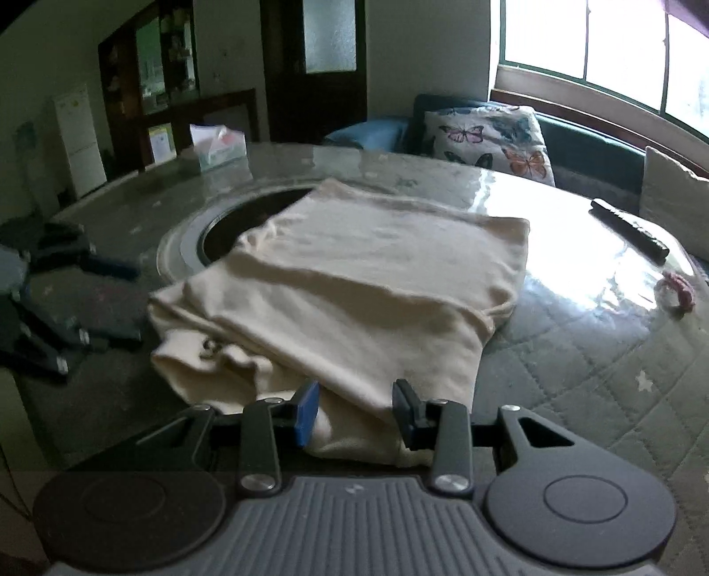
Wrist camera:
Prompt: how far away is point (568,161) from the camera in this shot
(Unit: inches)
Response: 54.1 in.

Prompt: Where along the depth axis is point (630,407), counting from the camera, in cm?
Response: 17.0 cm.

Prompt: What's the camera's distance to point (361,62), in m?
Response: 1.688 m.

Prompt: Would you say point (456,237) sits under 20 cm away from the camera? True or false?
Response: False.

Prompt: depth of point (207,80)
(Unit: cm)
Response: 214.5 cm.

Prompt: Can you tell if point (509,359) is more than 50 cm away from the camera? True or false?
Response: False.

